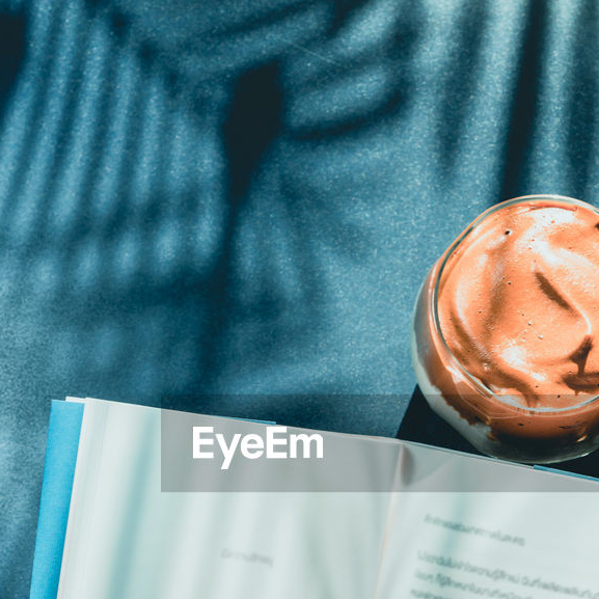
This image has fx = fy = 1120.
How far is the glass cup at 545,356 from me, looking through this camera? 36.8 cm.
